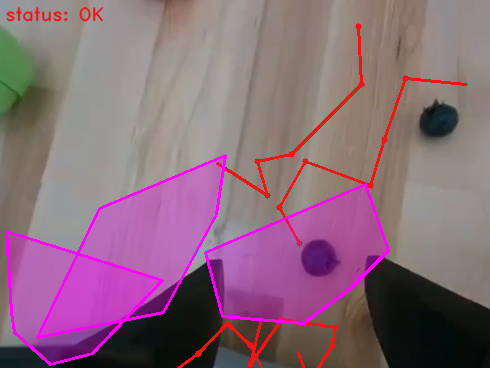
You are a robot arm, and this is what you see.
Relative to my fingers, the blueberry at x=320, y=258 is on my right.
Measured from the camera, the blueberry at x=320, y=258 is 15.5cm away.
